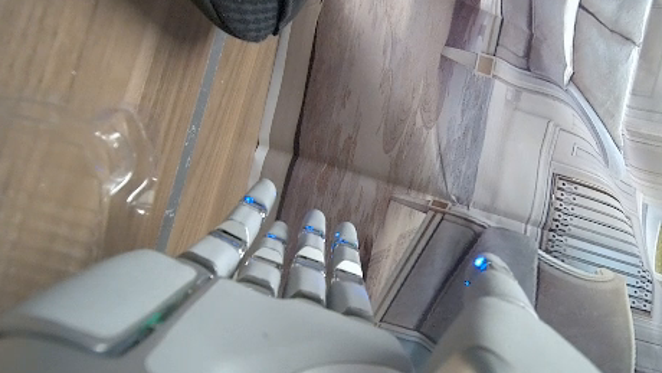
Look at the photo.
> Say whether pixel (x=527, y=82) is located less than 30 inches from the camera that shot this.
yes
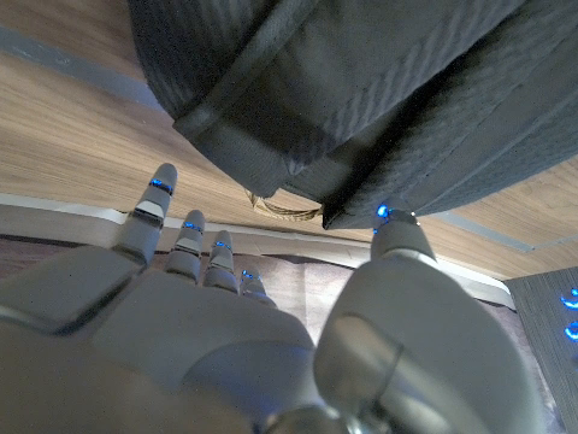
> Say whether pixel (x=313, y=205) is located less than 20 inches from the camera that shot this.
yes
